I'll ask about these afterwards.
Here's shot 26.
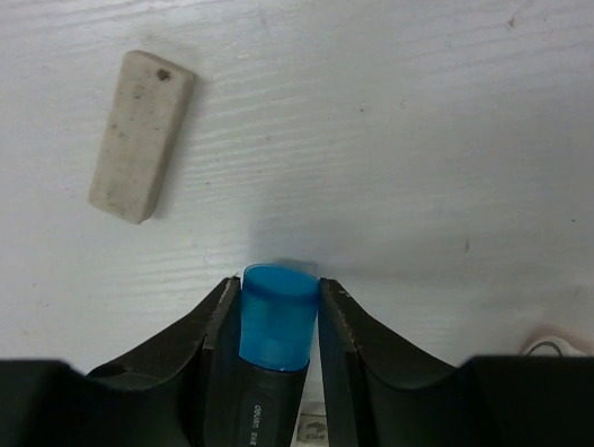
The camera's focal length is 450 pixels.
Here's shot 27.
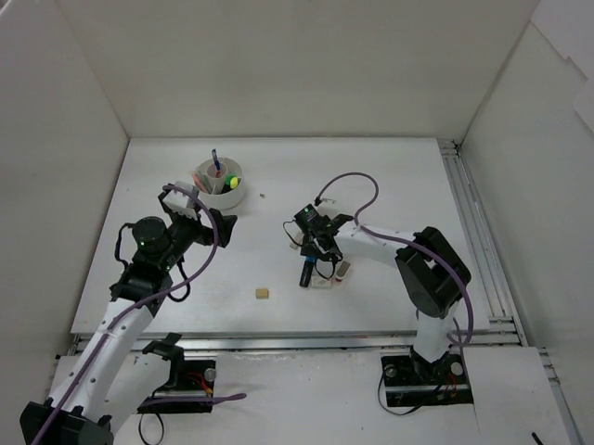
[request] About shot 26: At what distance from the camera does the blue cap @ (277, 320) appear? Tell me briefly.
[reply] About 141 mm from the camera.
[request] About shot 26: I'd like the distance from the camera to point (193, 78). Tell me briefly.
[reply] It's roughly 138 mm from the lens.
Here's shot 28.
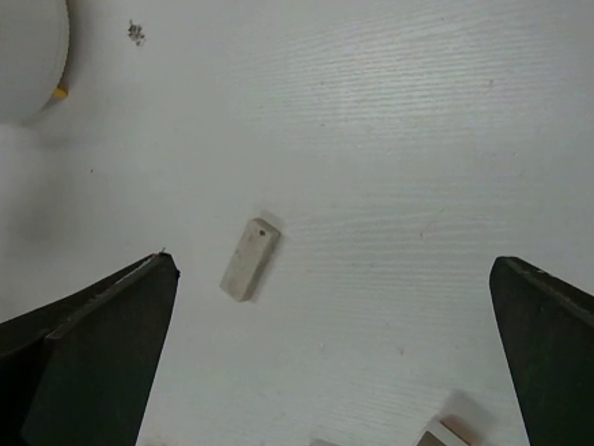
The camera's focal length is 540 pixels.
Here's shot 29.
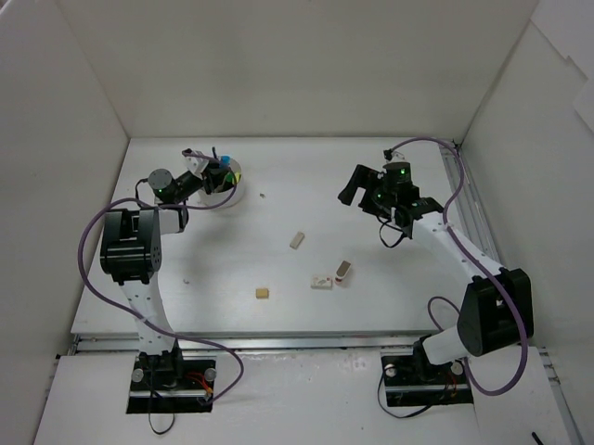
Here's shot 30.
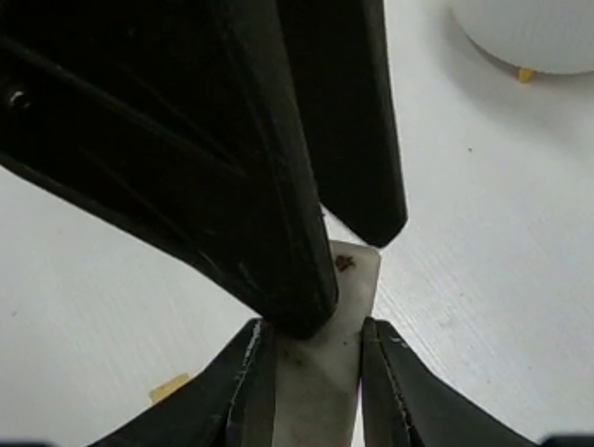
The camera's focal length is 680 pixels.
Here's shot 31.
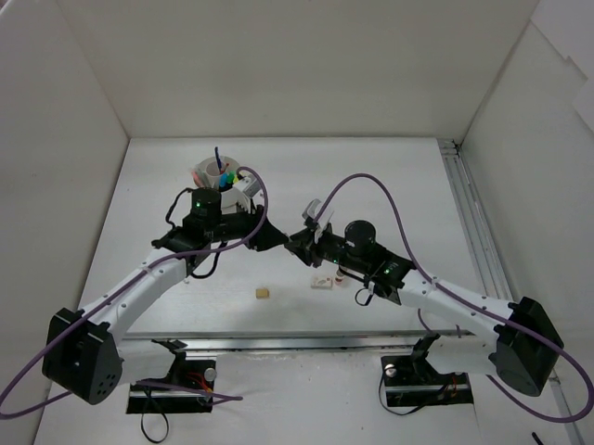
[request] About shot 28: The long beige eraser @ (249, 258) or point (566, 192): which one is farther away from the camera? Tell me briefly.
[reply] The long beige eraser @ (249, 258).
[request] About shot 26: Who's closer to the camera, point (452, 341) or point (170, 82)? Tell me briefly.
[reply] Point (170, 82) is nearer the lens.
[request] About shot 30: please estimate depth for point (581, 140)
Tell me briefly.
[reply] 432 mm from the camera.
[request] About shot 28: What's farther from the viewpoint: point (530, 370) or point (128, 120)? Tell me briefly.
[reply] point (128, 120)
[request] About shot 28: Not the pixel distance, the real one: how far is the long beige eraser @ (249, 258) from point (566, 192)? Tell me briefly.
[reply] About 192 mm apart.
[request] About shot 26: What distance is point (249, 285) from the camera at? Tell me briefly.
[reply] Maybe 142 mm.
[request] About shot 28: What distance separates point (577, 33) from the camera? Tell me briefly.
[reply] I'd estimate 246 mm.
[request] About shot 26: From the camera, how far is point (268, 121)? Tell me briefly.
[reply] Depth: 143 mm.
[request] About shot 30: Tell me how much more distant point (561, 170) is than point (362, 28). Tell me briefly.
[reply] My estimate is 265 mm.
